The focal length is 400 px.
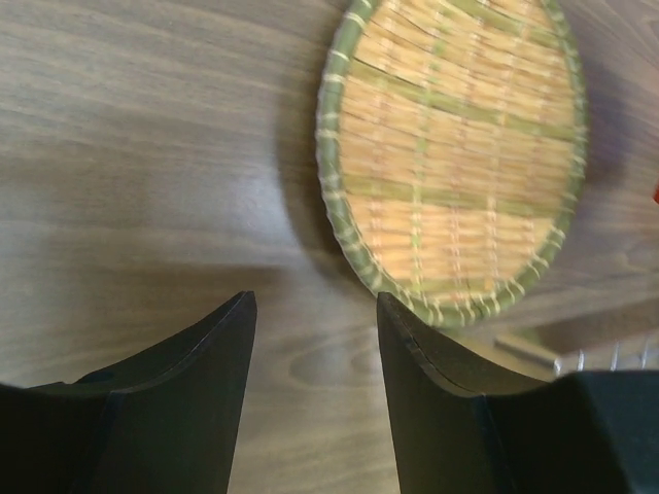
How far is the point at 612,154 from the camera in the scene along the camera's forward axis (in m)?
0.29

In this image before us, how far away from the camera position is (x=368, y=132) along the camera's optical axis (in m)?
0.17

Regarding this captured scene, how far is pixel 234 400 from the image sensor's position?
4.54 inches

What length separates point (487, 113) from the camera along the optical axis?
20.9 centimetres

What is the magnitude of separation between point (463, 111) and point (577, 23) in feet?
0.42

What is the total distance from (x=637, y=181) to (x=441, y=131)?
225 mm

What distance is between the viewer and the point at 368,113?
0.17m

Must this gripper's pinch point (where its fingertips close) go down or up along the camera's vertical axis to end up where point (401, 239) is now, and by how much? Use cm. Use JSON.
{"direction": "up", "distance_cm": 2.5}

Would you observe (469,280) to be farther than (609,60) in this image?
No

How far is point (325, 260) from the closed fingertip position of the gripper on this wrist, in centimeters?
4.1

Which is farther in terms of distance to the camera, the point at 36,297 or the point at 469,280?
the point at 469,280

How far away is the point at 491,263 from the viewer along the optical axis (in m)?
0.22

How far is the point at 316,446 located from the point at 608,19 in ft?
1.07

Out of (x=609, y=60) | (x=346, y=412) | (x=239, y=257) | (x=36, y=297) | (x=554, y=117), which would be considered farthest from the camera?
(x=609, y=60)

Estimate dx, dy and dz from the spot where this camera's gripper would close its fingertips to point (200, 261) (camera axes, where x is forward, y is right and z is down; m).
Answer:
(0.010, -0.046, -0.015)

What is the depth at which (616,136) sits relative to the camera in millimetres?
293

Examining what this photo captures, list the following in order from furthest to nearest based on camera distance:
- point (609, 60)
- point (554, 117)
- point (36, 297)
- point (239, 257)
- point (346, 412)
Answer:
point (609, 60)
point (554, 117)
point (346, 412)
point (239, 257)
point (36, 297)

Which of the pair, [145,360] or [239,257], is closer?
[145,360]

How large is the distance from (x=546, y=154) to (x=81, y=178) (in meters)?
0.23

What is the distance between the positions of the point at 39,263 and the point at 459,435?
0.461 ft

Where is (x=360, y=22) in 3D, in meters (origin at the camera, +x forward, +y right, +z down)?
(0.155, 0.011, -0.089)

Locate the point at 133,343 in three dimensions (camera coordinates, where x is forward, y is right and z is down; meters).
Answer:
(0.151, -0.075, 0.034)

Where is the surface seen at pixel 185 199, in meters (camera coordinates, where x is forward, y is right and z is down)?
(0.152, -0.056, -0.020)

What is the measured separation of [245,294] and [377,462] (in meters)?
0.14

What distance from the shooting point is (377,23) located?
0.530 ft

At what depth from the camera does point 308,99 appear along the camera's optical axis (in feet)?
0.56

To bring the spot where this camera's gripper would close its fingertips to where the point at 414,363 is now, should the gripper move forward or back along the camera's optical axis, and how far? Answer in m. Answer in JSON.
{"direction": "back", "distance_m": 0.066}
